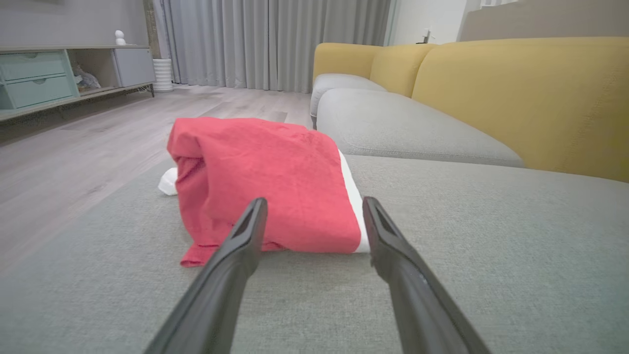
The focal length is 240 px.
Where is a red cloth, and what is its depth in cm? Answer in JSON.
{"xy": [245, 159], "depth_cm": 20.0}
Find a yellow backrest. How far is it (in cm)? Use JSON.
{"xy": [536, 90], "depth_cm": 69.6}
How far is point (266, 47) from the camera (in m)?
3.251
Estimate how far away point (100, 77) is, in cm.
197.4
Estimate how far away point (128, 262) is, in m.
0.208
